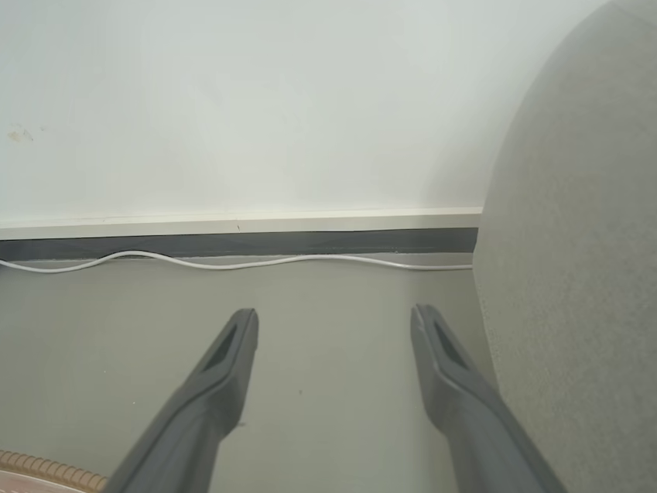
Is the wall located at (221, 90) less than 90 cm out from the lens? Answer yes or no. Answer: Yes
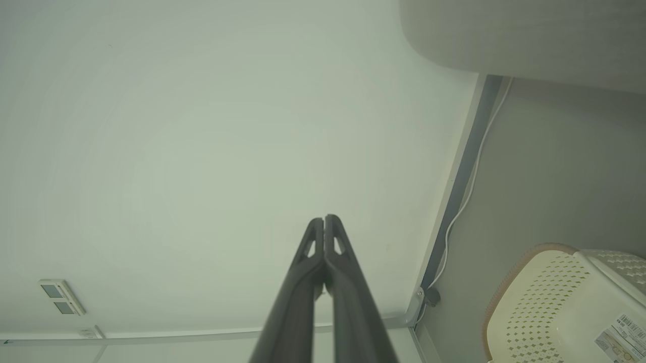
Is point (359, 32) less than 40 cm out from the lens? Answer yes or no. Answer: No
